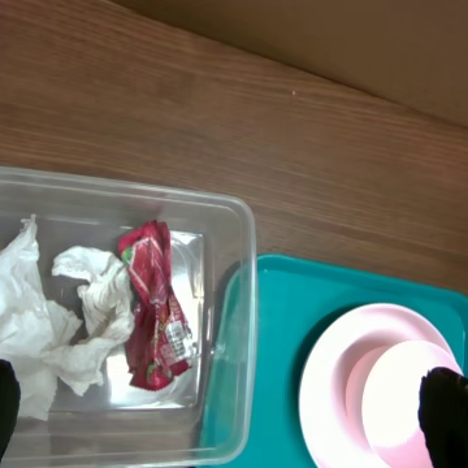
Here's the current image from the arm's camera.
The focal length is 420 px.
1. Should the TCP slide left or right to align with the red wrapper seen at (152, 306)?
left
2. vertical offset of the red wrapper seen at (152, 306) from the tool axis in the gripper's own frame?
down 5.3 in
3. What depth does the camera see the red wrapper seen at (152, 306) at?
approx. 13.8 in
